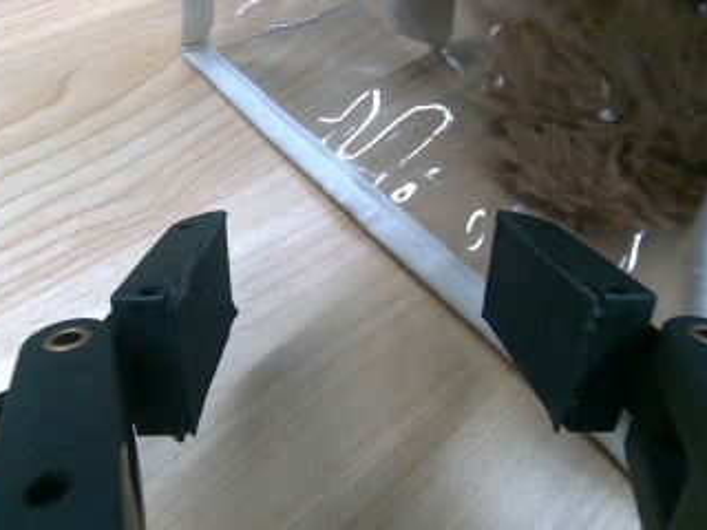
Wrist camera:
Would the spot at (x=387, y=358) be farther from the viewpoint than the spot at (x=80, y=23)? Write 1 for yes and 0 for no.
0

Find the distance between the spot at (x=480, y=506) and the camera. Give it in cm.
10.4

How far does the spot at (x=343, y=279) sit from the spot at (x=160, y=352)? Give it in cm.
6.6

